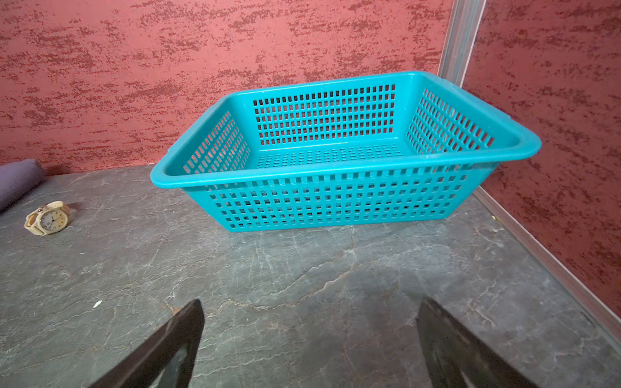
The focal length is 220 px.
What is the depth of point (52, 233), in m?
0.32
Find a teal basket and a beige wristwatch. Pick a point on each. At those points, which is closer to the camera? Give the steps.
Teal basket: pixel (376, 148), depth ≈ 39.2 cm
Beige wristwatch: pixel (48, 220), depth ≈ 31.2 cm
Depths: 31.2 < 39.2
Answer: beige wristwatch
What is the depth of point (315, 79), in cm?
39.9
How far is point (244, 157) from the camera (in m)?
0.38
